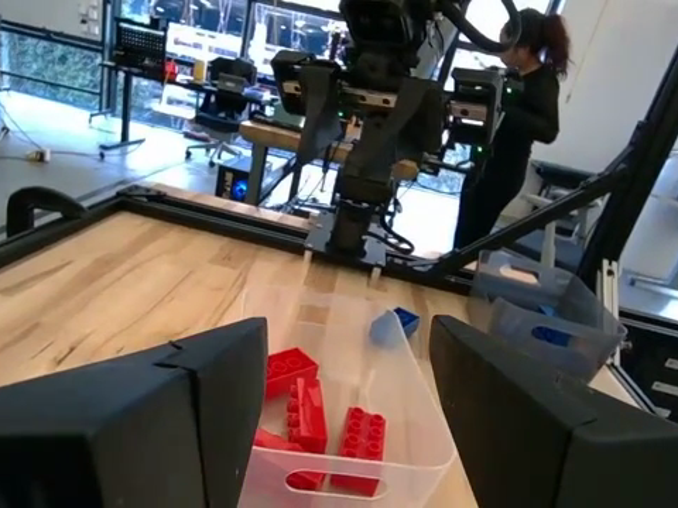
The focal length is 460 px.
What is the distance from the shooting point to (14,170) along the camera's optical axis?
121.46 inches

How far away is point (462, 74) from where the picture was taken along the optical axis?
323 mm

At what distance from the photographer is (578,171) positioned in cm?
389.7

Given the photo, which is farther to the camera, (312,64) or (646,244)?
(646,244)

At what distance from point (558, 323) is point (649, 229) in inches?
149.04

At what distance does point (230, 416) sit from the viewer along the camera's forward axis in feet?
0.24

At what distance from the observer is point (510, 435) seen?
0.07 m

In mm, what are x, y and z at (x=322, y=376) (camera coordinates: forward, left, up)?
(443, 17, -119)

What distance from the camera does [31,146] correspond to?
3.57 meters

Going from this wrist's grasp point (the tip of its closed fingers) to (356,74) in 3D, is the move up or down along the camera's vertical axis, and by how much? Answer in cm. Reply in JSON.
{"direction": "up", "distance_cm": 16.1}

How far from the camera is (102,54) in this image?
3.97 metres

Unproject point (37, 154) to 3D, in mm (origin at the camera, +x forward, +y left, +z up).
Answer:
(3367, 2333, 771)

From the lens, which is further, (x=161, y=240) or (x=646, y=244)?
(x=646, y=244)

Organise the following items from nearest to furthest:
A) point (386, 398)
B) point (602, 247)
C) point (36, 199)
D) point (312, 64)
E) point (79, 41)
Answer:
point (312, 64)
point (386, 398)
point (36, 199)
point (602, 247)
point (79, 41)

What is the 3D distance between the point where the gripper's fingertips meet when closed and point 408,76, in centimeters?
28.5

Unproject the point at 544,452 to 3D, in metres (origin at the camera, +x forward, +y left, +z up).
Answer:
(0.065, -0.028, -0.028)

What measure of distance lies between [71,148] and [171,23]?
1.37 meters

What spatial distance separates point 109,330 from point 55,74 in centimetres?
475.6

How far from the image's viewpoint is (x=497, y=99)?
0.33 m

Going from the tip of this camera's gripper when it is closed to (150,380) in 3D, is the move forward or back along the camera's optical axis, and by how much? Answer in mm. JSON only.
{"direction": "back", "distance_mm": 54}

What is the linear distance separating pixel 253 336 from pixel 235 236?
64.7 centimetres

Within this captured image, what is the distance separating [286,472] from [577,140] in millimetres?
4288

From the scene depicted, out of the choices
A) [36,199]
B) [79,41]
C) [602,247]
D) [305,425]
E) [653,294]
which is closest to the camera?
[305,425]

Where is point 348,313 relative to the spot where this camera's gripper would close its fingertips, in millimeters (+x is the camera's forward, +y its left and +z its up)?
(461, -8, -54)

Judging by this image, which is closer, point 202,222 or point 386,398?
point 386,398

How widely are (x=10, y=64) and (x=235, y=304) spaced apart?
4994mm

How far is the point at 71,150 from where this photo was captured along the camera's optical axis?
3777 millimetres
